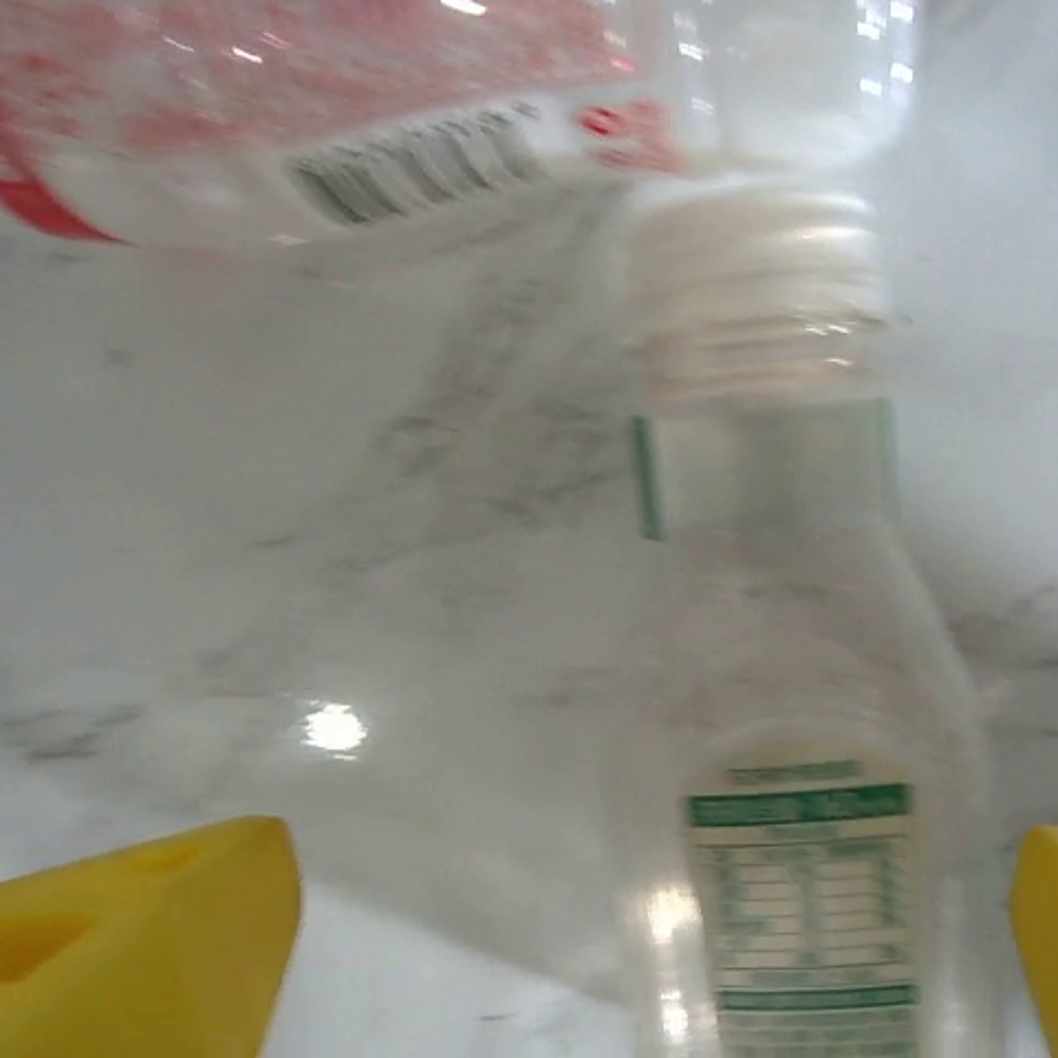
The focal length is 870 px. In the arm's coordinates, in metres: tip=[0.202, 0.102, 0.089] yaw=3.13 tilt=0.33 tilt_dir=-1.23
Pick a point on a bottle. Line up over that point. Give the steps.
Bottle: pixel (150, 122)
Where the gripper would land: (683, 768)
Gap right in the picture ≈ -0.073 m
Gap up in the picture ≈ 0.089 m
Picture right, in the arm's axes = (cos(yaw), sin(yaw)) = (cos(3.13), sin(3.13)) = (-1.000, 0.012)
Picture up, in the arm's axes = (-sin(yaw), cos(yaw)) = (-0.012, -1.000)
Move = gap right × picture right + gap up × picture up = -0.073 × (-1.000, 0.012) + 0.089 × (-0.012, -1.000) = (0.072, -0.090) m
Goal = tip + move = (0.202, 0.102) + (0.072, -0.090) = (0.274, 0.012) m
Distance to move = √(0.072² + (-0.090)²) = 0.115 m
Already lined up (within 0.02 m)? 0.115 ≥ 0.02, so no
